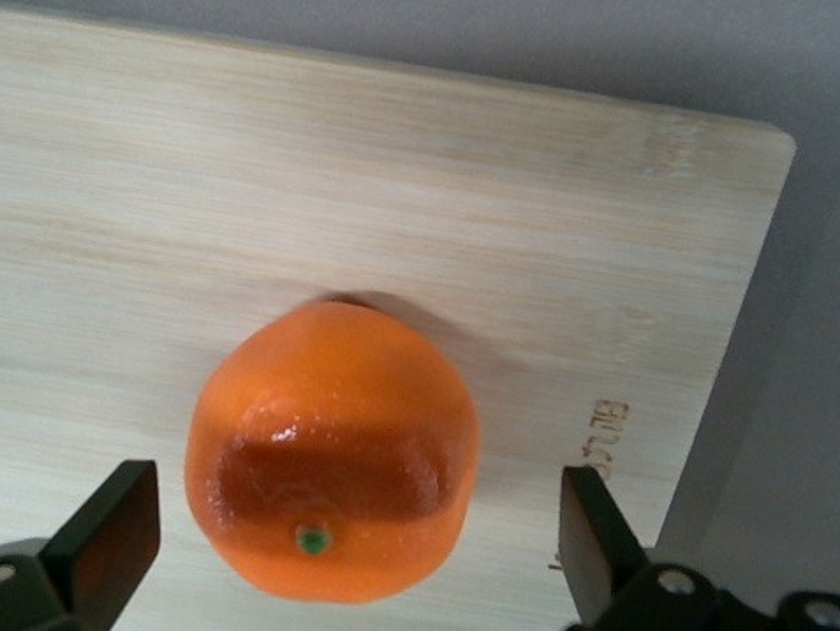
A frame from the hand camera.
Give your best guess for how wide the orange at (333, 448) is. Report lengths in m. Leave out the unit.
0.071
